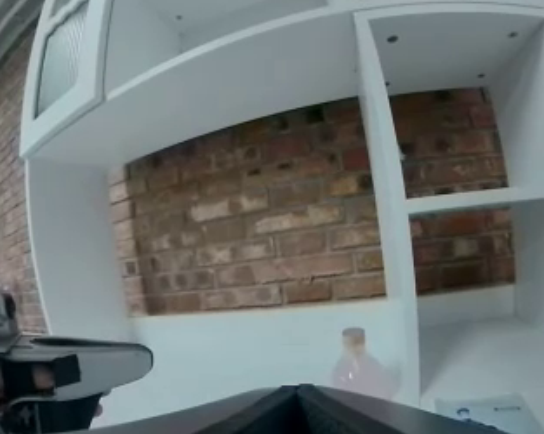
<question>Is the spot at (x=150, y=216) less than 70 inches out from the lens? (yes/no)</question>
<answer>Yes</answer>
<question>How far would I have to move to get from the spot at (x=350, y=368) to the spot at (x=423, y=341) in a straight line in inches? Reply in plain English.</question>
<answer>About 8 inches apart.</answer>
<question>Estimate the camera's range to the spot at (x=350, y=368). Use inches. Reply in plain English.</question>
<answer>Maybe 11 inches.</answer>
<question>Find the depth of the spot at (x=150, y=141). Use inches. Reply in plain English.</question>
<answer>Around 23 inches.</answer>
<question>Distance of the spot at (x=423, y=341) from the lens in inches? Reply in plain English.</question>
<answer>Around 15 inches.</answer>
<question>what depth is the spot at (x=393, y=198) at
Use inches. Reply in plain English.</question>
<answer>10 inches from the camera.</answer>
<question>how far apart the spot at (x=150, y=216) and the spot at (x=390, y=214)
Use inches. Reply in plain English.</question>
<answer>Around 26 inches, point to point.</answer>
<question>From where this photo was taken, how far away is the spot at (x=122, y=254) in inches? Reply in plain English.</question>
<answer>31 inches.</answer>
